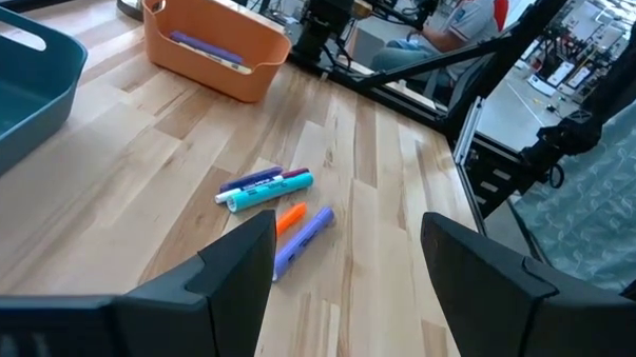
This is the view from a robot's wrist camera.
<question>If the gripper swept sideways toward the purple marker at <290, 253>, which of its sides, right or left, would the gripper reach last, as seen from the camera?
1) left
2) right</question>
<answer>1</answer>
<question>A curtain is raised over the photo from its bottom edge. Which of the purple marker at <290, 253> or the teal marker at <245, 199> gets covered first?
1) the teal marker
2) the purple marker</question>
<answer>2</answer>
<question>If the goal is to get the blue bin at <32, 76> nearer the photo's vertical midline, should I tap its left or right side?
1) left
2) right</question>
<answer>1</answer>
